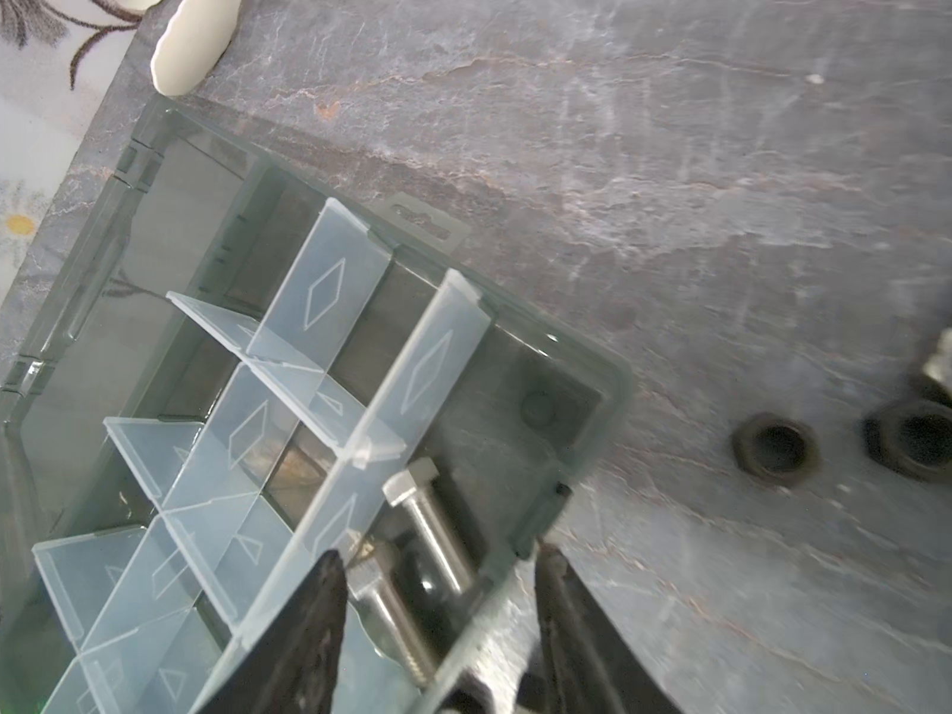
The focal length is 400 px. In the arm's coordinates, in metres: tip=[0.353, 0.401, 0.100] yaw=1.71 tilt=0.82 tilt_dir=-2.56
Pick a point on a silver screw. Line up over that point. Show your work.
Silver screw: at (409, 492)
Where the gripper would land: (515, 520)
Gap right in the image ≈ -0.037 m
Gap up in the image ≈ 0.011 m
Image right, in the arm's axes = (cos(yaw), sin(yaw)) = (cos(1.71), sin(1.71)) = (-0.139, 0.990)
Image up, in the arm's axes = (-sin(yaw), cos(yaw)) = (-0.990, -0.139)
Move = gap right × image right + gap up × image up = -0.037 × (-0.139, 0.990) + 0.011 × (-0.990, -0.139) = (-0.006, -0.038) m
New position = tip + move = (0.353, 0.401) + (-0.006, -0.038) = (0.347, 0.363) m
Distance to move = √((-0.006)² + (-0.038)²) = 0.038 m
Lined up already (within 0.02 m)? 0.038 ≥ 0.02, so no
